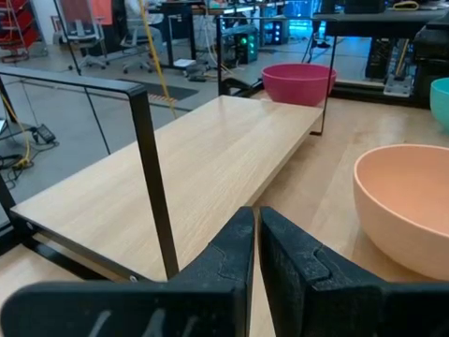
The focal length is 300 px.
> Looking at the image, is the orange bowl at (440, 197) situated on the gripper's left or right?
right
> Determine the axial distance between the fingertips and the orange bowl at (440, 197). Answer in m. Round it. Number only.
0.18
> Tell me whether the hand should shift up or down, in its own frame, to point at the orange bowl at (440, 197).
down
